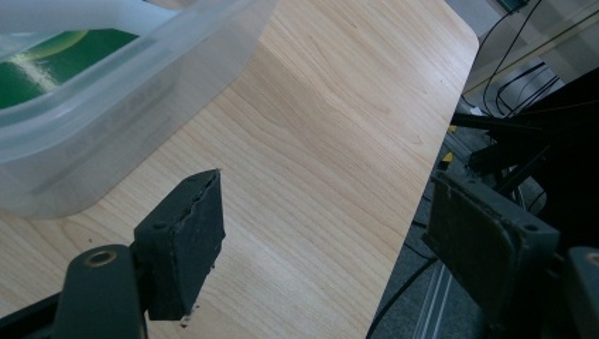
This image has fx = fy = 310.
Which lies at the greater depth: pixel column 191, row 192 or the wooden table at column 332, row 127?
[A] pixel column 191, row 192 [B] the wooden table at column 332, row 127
B
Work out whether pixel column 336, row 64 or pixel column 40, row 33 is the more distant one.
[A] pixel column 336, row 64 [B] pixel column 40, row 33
A
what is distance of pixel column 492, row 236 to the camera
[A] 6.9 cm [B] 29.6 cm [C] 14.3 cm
A
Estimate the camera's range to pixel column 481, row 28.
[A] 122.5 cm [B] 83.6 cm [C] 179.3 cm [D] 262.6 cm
C
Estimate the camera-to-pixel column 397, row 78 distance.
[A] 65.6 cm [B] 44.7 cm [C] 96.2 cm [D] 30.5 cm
D
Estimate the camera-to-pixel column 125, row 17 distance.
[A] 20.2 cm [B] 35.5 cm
A
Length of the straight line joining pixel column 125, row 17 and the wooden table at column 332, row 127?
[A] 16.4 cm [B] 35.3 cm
A
